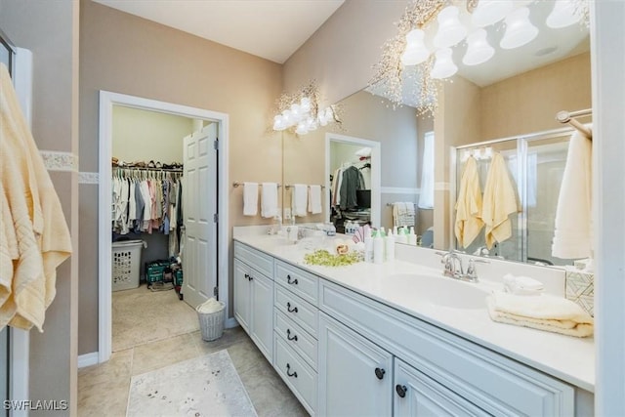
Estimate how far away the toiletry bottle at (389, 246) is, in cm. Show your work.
Edge pixels: (389, 229), (389, 260)
Actual size ≈ 19.7 cm
Apparent size = 260 - 229 = 31 px
Focal length ≈ 260 px
Depth = focal length * actual size / apparent size = 260 * 19.7 / 31 = 165.2 cm
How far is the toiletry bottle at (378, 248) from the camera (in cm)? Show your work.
Edge pixels: (378, 230), (378, 263)
Actual size ≈ 19.9 cm
Apparent size = 263 - 230 = 33 px
Depth = focal length * actual size / apparent size = 260 * 19.9 / 33 = 156.8 cm
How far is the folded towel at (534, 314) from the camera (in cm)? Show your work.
Edge pixels: (487, 301), (593, 321)
Actual size ≈ 31.9 cm
Apparent size = sqrt((593 - 487)^2 + (321 - 301)^2) = 108 px
Depth = focal length * actual size / apparent size = 260 * 31.9 / 108 = 76.8 cm
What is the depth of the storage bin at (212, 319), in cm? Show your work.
Edge pixels: (208, 299), (216, 340)
Actual size ≈ 37.3 cm
Apparent size = sqrt((216 - 208)^2 + (340 - 299)^2) = 42 px
Depth = focal length * actual size / apparent size = 260 * 37.3 / 42 = 230.9 cm
